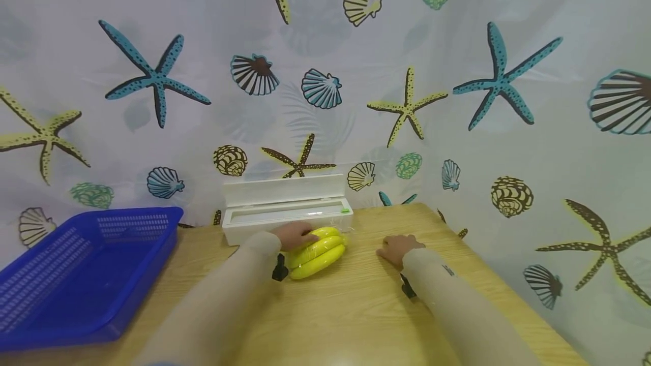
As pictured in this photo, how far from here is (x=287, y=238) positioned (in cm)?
52.4

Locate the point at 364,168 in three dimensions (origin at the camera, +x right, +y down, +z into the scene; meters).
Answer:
(0.117, -0.047, 0.743)

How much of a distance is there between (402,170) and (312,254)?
0.397 m

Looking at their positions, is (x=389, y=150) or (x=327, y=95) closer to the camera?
(x=327, y=95)

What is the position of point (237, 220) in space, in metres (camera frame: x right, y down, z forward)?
(-0.226, 0.111, 0.671)

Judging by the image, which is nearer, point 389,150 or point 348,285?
point 348,285

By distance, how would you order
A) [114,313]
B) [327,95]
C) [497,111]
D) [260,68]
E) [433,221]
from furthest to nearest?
[433,221] > [327,95] > [260,68] > [497,111] > [114,313]

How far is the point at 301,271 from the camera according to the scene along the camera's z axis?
57.3 centimetres

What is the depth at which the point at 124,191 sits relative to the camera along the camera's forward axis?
2.078 ft

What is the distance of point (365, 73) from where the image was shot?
1.951ft

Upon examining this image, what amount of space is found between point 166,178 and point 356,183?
0.506m

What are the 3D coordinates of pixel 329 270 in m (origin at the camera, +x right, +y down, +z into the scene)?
(0.012, 0.231, 0.603)

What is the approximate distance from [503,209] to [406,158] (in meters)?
0.291

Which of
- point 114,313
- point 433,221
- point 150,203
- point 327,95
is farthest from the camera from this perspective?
point 433,221

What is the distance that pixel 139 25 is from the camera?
46.1 cm

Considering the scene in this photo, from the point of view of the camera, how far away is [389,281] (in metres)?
0.566

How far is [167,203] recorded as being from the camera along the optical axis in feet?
2.184

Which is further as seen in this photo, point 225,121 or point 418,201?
point 418,201

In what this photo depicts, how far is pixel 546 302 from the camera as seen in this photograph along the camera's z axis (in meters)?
0.554

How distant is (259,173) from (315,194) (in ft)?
0.573

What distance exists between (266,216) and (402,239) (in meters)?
0.360

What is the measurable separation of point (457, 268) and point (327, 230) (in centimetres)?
32.6

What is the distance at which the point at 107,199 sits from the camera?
2.118 ft
